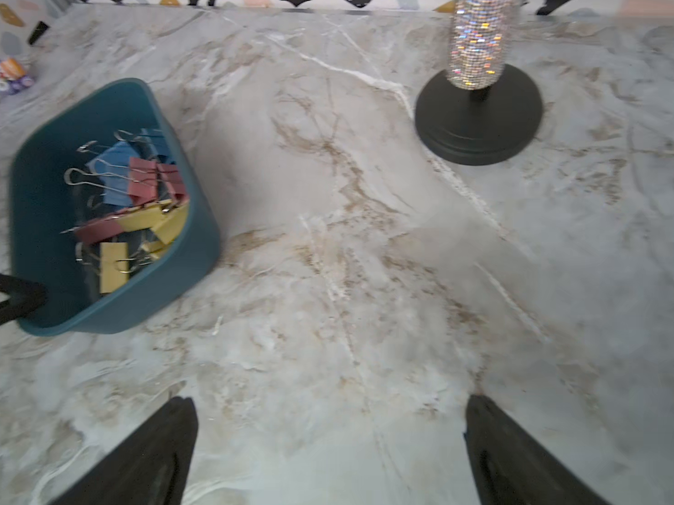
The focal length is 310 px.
Is the gap between the gripper fingertips and the yellow clip near (113, 250) larger than 40 centimeters, measured in a straight line? Yes or no?
No
As pictured, are the gripper fingers to the right or the left of the glittery microphone stand near (478, 104)?
Left
Toward which side of the frame must the pink clip near (143, 178) be moved to get to the glittery microphone stand near (478, 104)? Say left or right.
Right
The glittery microphone stand near (478, 104) doesn't move. Which direction in the frame, up or down, does the yellow clip near (113, 250) have to travel to reach it?
Up
